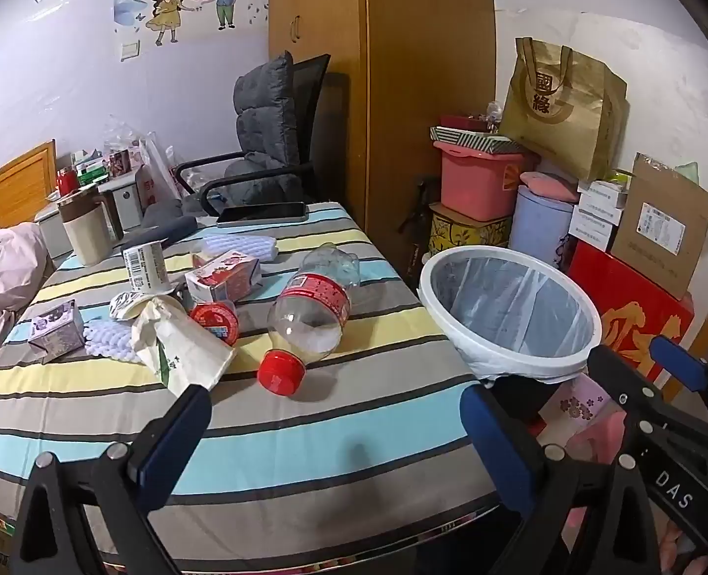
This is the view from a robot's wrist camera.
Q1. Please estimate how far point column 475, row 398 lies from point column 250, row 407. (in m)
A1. 0.162

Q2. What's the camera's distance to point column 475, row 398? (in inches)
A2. 3.8

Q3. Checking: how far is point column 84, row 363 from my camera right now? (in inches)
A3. 8.2

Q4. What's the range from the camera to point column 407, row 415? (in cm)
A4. 19.7

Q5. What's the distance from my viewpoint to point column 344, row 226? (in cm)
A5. 47.8

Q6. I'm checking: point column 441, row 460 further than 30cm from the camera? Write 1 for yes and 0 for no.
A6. 0

